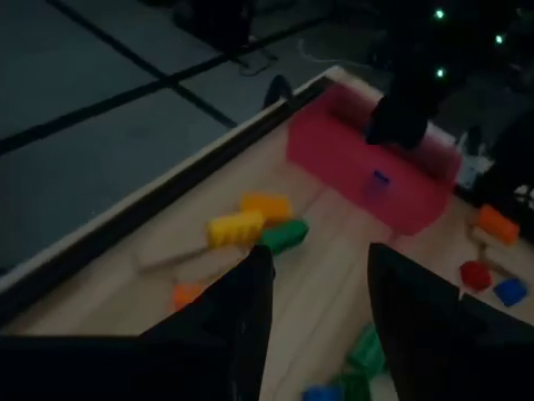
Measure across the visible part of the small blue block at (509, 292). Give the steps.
Physical size: about 3.9 cm
Endpoints: (500, 300), (521, 282)
Apparent size = sqrt((521 - 500)^2 + (300 - 282)^2) = 28 px
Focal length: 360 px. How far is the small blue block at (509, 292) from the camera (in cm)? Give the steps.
Depth = focal length * physical size / apparent size = 360 * 3.9 / 28 = 50.1 cm
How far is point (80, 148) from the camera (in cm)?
149.6
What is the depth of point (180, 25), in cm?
237.5
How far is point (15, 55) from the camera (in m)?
1.734
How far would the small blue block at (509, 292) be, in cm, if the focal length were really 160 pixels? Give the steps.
Depth = focal length * physical size / apparent size = 160 * 3.9 / 28 = 22.3 cm
